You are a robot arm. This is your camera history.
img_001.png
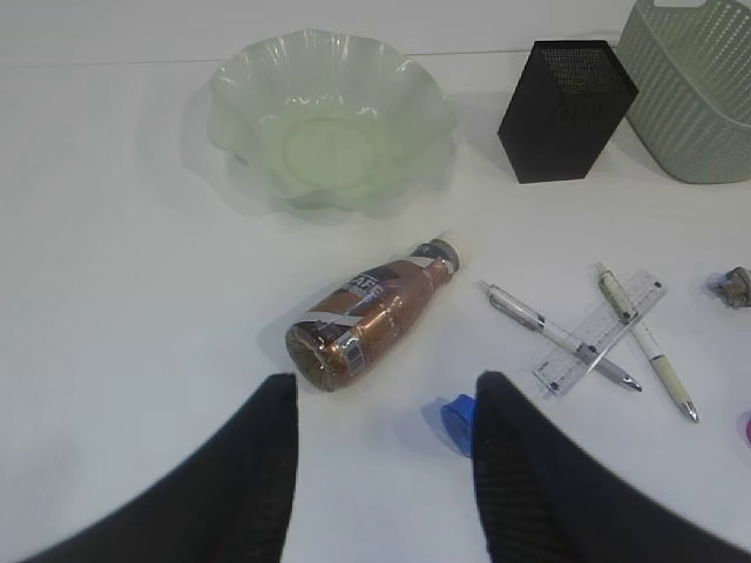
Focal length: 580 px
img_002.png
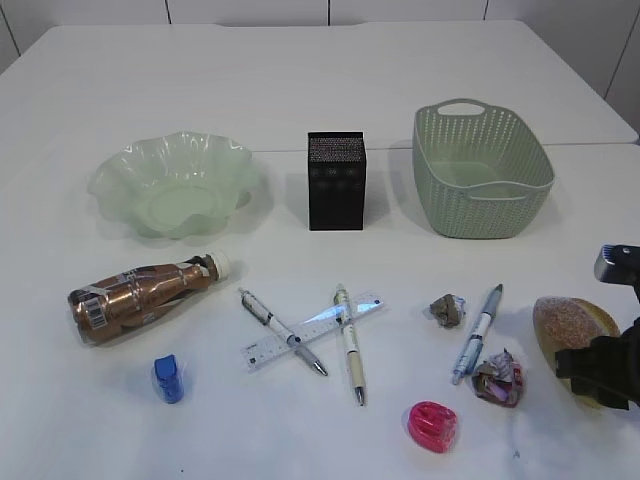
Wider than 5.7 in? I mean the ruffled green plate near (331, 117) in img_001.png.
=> yes
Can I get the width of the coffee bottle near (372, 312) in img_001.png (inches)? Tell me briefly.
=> The coffee bottle near (372, 312) in img_001.png: about 2.1 in.
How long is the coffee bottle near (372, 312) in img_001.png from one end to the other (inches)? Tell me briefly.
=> Best guess, 6.0 in.
